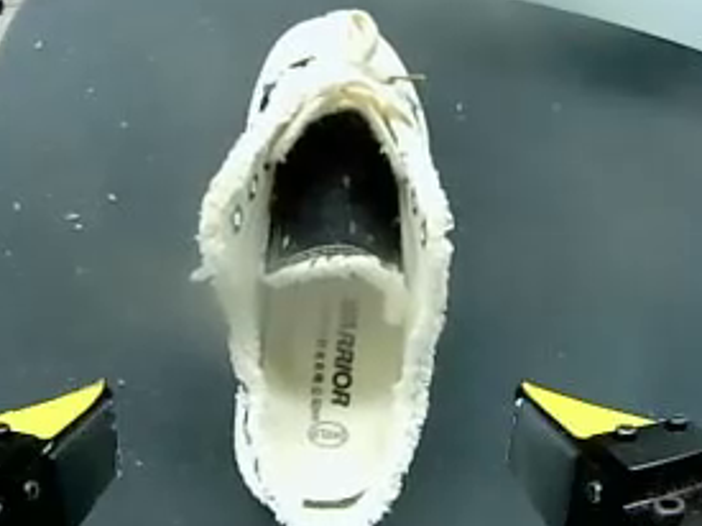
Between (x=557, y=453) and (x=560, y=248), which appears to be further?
(x=560, y=248)

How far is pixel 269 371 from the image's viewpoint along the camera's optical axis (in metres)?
0.210

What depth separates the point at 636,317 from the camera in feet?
0.991

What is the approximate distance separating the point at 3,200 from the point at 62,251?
0.053 m

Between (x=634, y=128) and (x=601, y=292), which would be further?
(x=634, y=128)

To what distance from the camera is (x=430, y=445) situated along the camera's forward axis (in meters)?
0.259

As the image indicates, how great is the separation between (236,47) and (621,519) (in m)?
0.326

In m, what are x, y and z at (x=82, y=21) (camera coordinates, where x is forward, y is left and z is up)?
(0.309, 0.183, 0.162)

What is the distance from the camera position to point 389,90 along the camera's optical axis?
0.220 m

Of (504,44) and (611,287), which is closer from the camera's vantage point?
(611,287)

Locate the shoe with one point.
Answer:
(328, 294)

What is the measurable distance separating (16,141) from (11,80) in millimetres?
51

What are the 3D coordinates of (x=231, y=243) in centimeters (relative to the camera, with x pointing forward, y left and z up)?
(18.1, 4.1, 0.6)

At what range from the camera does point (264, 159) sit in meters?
0.195

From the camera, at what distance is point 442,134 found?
321 millimetres

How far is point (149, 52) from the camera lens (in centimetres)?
30.8

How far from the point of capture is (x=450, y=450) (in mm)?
260

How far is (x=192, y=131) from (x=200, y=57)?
5.6 centimetres
